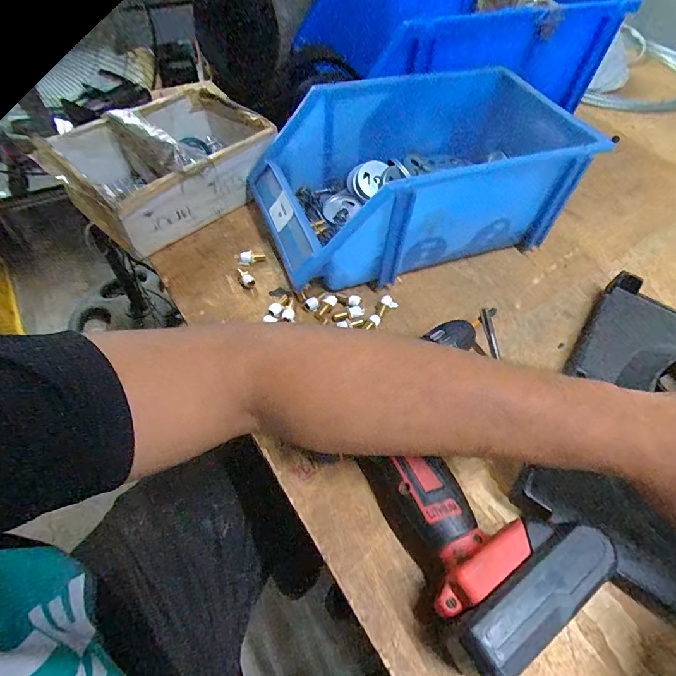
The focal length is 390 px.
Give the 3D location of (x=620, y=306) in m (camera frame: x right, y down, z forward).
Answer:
(0.299, -0.034, 0.415)

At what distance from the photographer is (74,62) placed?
0.53m

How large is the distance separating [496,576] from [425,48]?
512 mm

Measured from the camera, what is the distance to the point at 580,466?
0.23 meters

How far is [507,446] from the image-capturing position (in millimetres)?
231

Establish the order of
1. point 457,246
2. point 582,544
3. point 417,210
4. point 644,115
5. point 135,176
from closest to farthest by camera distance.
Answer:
point 582,544 < point 417,210 < point 457,246 < point 135,176 < point 644,115

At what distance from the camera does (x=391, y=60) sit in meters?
0.44

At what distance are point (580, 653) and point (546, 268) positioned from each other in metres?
0.37

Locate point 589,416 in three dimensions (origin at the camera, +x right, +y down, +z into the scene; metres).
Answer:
(0.143, 0.044, 0.223)

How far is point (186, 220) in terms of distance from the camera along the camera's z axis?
1.438ft

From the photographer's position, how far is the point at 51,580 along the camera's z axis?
24.0 cm

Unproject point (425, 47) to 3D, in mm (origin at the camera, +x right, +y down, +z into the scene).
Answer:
(98, -327, 441)

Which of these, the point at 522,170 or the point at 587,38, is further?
the point at 587,38

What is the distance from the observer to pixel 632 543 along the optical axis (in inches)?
11.09

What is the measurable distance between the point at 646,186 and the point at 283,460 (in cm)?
65.4

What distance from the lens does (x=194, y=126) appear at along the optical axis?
50.5 cm

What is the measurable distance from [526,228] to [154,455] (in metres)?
0.43

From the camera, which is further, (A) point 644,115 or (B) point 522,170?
(A) point 644,115

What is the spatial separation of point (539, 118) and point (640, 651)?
1.666 feet

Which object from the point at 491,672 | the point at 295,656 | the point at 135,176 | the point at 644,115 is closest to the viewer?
the point at 491,672

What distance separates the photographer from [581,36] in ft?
1.77

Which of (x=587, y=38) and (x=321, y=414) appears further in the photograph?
(x=587, y=38)

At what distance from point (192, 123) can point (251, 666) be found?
107.5 centimetres
